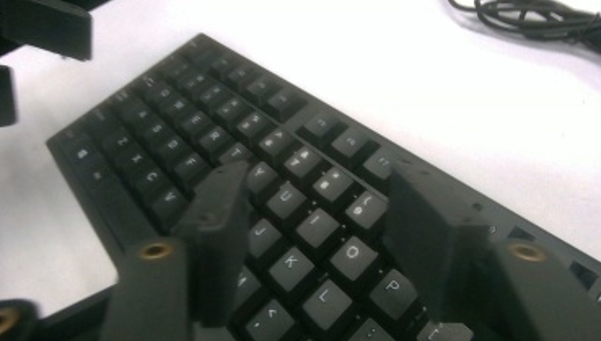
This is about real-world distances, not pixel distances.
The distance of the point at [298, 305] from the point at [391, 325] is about 32 millimeters.
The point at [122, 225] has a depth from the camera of 161 millimeters.
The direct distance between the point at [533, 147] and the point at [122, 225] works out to 197 millimeters.
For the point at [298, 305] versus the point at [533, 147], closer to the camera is the point at [298, 305].
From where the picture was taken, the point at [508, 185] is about 163 millimeters away.
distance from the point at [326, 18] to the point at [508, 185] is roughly 171 millimeters
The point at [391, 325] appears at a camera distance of 117 millimeters.
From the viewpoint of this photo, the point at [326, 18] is 260 millimeters away.
